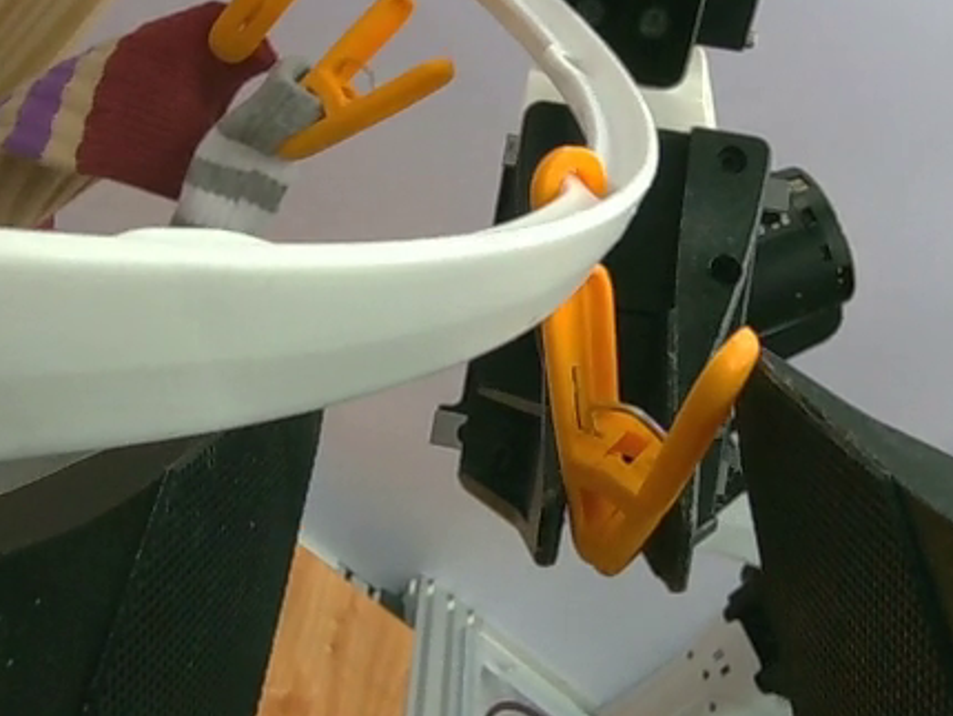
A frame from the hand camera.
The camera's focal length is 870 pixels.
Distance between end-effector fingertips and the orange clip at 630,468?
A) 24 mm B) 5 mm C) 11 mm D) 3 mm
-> A)
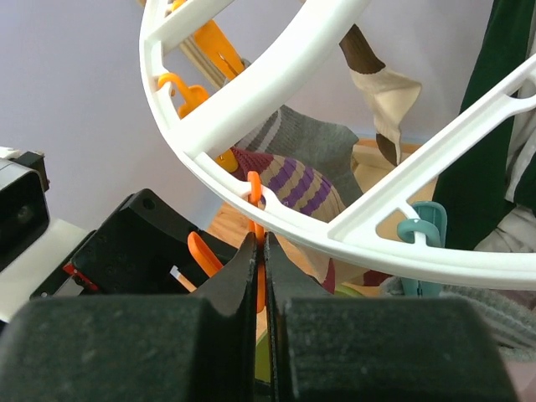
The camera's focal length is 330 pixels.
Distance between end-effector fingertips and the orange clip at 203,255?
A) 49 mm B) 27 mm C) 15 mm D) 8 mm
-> B)
